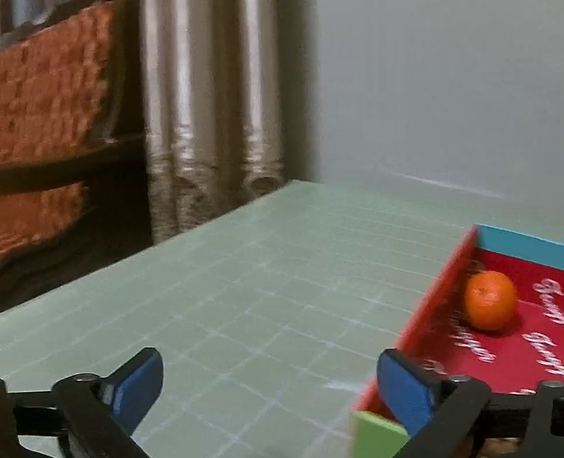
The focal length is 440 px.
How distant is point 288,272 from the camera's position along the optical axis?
1.287ft

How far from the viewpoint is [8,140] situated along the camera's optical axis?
3.322 ft

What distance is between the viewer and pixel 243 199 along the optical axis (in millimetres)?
727

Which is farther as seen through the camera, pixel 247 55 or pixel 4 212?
pixel 4 212

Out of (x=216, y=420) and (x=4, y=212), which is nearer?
(x=216, y=420)

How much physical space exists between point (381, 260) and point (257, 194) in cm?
33.4

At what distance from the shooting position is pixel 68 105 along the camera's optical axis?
31.42 inches

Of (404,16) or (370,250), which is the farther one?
(404,16)

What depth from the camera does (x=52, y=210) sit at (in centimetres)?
83.3

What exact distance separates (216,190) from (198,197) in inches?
1.38

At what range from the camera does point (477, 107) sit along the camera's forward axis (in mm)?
540

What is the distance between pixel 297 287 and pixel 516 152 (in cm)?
37.4

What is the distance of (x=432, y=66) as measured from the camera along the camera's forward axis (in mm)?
561

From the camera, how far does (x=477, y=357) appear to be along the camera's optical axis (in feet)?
0.87

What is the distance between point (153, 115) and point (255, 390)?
0.52 meters

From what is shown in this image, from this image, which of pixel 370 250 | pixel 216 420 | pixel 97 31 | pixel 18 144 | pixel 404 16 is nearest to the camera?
pixel 216 420

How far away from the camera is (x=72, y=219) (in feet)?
2.54

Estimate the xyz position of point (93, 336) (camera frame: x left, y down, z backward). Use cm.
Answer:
(13.9, 7.8, -29.4)

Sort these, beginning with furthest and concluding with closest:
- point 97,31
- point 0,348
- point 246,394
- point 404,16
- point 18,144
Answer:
point 18,144
point 97,31
point 404,16
point 0,348
point 246,394

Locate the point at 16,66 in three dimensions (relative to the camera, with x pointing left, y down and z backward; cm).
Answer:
(75.0, -47.5, -101.6)

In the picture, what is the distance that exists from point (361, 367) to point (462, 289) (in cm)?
11.8

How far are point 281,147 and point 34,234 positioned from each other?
634 millimetres

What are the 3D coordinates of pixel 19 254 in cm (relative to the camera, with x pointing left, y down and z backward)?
(44.6, 3.8, -64.8)
